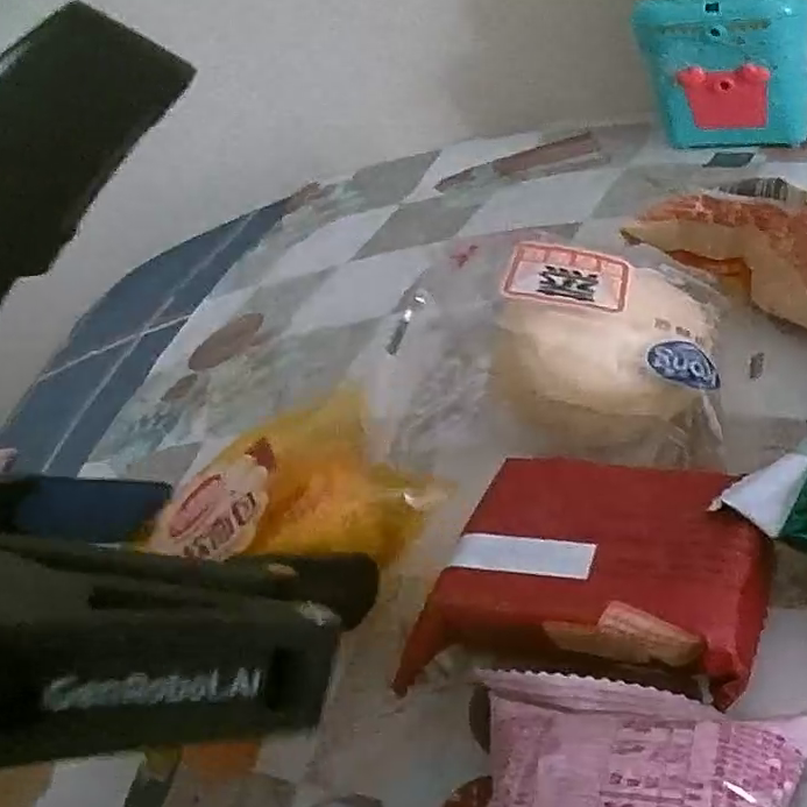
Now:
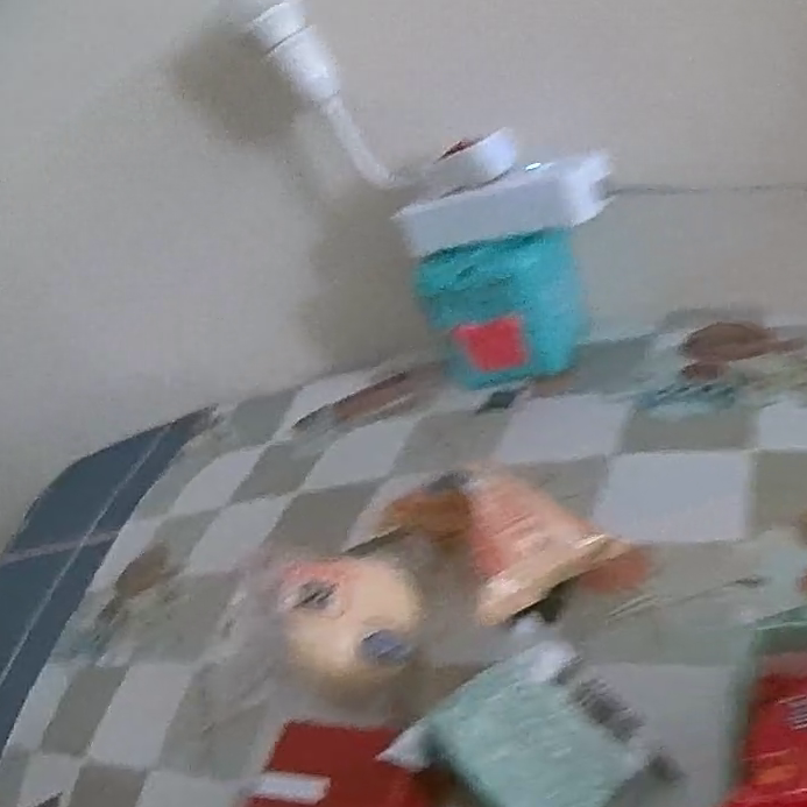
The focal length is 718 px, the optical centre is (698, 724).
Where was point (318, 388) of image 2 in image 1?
[466, 150]
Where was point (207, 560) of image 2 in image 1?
[319, 318]
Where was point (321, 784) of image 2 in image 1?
[583, 553]
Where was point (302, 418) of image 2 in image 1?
[447, 177]
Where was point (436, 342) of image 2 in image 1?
[620, 109]
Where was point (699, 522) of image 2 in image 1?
out of view
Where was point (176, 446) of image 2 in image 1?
[269, 223]
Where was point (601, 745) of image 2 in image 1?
out of view
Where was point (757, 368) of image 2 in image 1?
out of view
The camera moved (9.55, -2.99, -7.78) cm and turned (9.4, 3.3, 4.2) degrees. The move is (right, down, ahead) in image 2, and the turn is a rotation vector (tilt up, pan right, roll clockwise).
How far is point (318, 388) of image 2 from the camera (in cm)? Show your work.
Same point in image 1: (466, 150)
Lens distortion: too large to triangulate
Depth ≈ 42.7 cm
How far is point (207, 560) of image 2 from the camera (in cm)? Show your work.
Same point in image 1: (319, 318)
Lens distortion: too large to triangulate
Depth ≈ 34.1 cm
